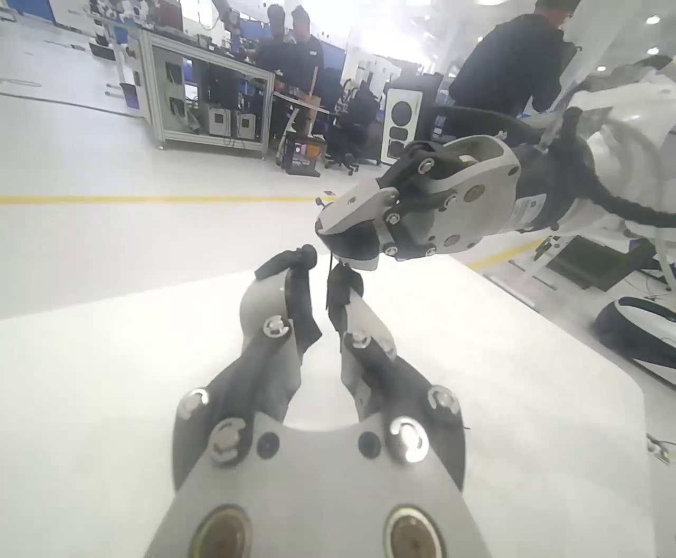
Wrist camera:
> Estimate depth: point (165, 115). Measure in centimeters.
239.4 cm.
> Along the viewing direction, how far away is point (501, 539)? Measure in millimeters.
241 mm.
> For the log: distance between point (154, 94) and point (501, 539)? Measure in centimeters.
336.0 cm.
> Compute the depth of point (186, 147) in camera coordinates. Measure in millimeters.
2715 mm.
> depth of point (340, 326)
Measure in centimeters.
10.7 cm.
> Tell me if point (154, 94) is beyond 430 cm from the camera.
No.
